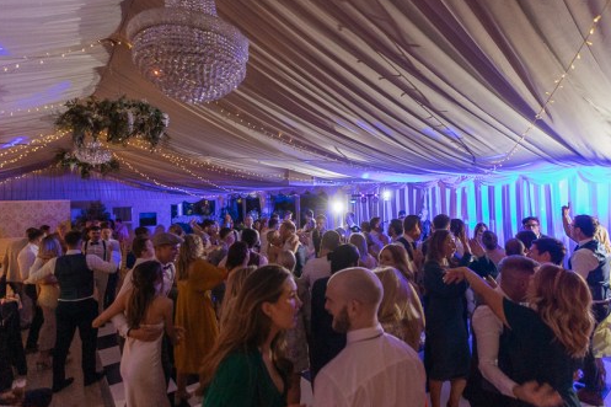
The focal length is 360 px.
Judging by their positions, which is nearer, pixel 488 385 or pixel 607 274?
pixel 488 385

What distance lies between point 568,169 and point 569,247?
153 centimetres

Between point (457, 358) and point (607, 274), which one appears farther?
point (607, 274)

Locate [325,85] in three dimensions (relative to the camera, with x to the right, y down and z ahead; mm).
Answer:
(166, -989, 3032)

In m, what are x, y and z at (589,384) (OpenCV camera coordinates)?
(2.36, 1.50, 2.99)

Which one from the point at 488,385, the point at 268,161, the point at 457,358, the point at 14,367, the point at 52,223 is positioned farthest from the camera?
the point at 52,223

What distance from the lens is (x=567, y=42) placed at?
1.89 metres

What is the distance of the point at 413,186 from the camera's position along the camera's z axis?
29.0 feet

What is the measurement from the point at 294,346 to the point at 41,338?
3094mm

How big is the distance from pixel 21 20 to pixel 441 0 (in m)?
2.29

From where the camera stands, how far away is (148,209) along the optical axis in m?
15.4

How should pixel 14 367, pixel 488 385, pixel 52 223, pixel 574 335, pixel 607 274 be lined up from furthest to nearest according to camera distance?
pixel 52 223, pixel 14 367, pixel 607 274, pixel 488 385, pixel 574 335

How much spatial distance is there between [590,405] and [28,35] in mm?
4908

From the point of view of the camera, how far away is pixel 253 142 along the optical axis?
5.43 meters

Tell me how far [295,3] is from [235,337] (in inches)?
71.8

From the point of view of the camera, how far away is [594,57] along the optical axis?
6.59ft

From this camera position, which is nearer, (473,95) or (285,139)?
(473,95)

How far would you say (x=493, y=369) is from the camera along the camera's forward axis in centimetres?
165

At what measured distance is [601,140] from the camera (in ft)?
10.8

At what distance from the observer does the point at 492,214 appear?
6969 mm

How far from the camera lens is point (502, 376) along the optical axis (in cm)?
160

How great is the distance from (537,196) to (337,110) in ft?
15.0

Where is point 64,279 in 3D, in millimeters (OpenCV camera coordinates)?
(-2200, 696, 3367)
